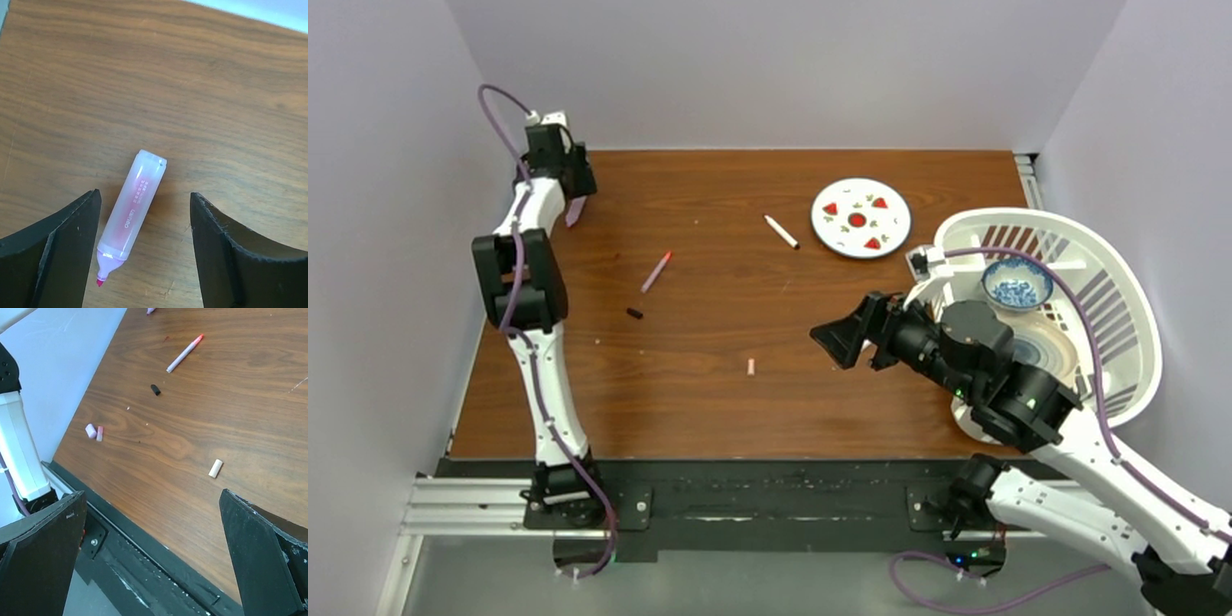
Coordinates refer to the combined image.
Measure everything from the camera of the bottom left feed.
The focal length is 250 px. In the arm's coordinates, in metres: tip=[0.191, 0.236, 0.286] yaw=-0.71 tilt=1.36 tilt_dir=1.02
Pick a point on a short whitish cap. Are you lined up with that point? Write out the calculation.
Short whitish cap: at (216, 468)
Where the gripper would land if lowered straight down: (270, 544)
Error right in the picture: about -0.060 m
Error up in the picture: about 0.124 m
Picture right, in the arm's axes = (cos(yaw), sin(yaw)) = (cos(-0.71), sin(-0.71)) = (0.758, -0.652)
Picture up, in the arm's axes = (-sin(yaw), cos(yaw)) = (0.652, 0.758)
Move = error right * picture right + error up * picture up = -0.060 * (0.758, -0.652) + 0.124 * (0.652, 0.758) = (0.035, 0.133) m
Goal = tip + move = (0.191, 0.236) + (0.035, 0.133) = (0.226, 0.369) m
Length of the move = sqrt(0.035^2 + 0.133^2) = 0.138 m
Lined up (within 0.02 m)? 0.138 >= 0.02, so no
